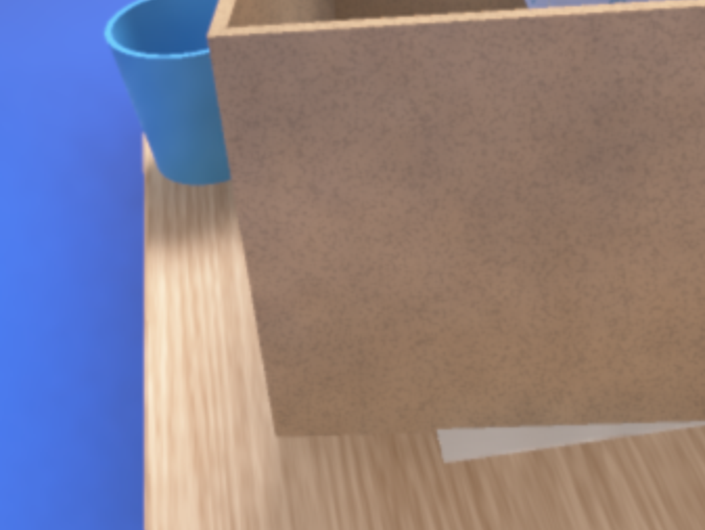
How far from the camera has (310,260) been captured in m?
0.47

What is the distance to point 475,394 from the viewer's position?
0.51 meters

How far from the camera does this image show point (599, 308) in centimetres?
47.9

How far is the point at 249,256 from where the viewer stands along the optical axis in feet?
1.56

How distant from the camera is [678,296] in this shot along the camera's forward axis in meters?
0.47

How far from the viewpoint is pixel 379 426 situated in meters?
0.52

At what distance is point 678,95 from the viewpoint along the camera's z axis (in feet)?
1.40

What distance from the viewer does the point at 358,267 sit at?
475 millimetres
